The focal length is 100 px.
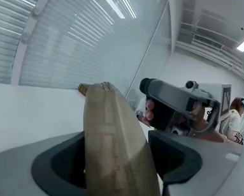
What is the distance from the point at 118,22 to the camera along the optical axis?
54.0cm

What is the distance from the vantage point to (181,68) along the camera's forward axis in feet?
9.840

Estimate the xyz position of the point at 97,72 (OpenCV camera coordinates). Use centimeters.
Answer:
(-17.1, -17.7, 64.7)

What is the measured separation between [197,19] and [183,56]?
137.2 centimetres

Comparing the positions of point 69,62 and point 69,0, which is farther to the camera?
point 69,62

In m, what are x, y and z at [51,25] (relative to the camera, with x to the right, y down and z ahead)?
(-0.292, -0.288, 0.270)

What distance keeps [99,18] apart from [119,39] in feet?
0.803

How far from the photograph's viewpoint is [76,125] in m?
0.298

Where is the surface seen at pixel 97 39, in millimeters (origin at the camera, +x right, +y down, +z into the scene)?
(-148, -346, 497)

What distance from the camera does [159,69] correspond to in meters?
2.285

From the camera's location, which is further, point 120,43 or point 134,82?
point 134,82

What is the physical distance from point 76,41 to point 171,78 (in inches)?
132.40

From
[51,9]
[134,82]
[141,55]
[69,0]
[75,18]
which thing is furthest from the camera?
[134,82]

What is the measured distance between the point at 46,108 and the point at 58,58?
0.246 metres

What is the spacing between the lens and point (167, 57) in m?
2.523

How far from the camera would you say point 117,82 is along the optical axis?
0.928 metres

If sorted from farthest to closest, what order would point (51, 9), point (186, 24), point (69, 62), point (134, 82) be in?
point (186, 24) > point (134, 82) > point (69, 62) > point (51, 9)

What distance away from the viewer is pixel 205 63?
2699 millimetres

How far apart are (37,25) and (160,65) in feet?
8.026

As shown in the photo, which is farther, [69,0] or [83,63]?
[83,63]

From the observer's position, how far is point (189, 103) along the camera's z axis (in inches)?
4.92

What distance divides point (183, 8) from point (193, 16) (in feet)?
1.319

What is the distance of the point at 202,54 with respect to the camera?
2435 millimetres
